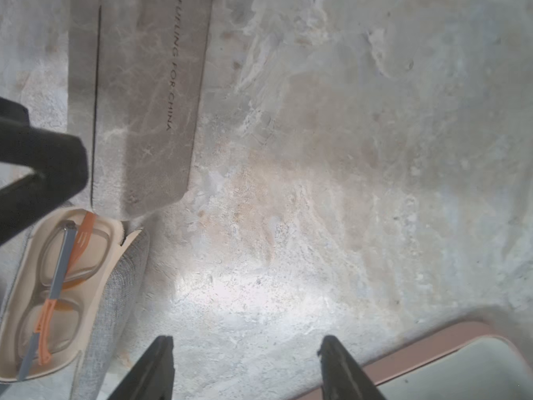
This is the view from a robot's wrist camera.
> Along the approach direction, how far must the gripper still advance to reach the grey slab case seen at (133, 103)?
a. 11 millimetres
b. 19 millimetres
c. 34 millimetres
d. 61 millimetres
d. 61 millimetres
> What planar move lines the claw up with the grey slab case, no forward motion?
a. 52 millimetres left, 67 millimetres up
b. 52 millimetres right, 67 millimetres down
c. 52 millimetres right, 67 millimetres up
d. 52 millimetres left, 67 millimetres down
a. 52 millimetres left, 67 millimetres up
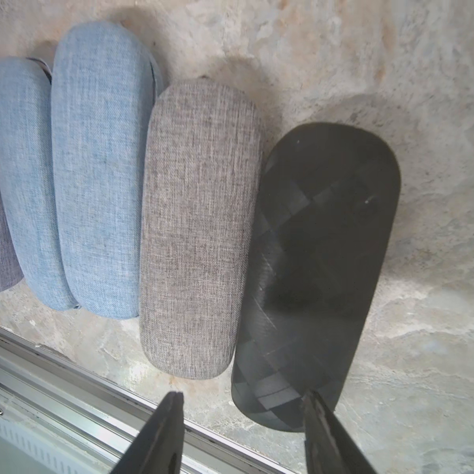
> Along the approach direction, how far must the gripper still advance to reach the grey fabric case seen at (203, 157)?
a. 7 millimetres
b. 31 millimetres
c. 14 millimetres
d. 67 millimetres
d. 67 millimetres
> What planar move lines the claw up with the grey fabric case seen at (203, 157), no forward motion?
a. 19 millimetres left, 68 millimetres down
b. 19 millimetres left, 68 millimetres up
b. 19 millimetres left, 68 millimetres up
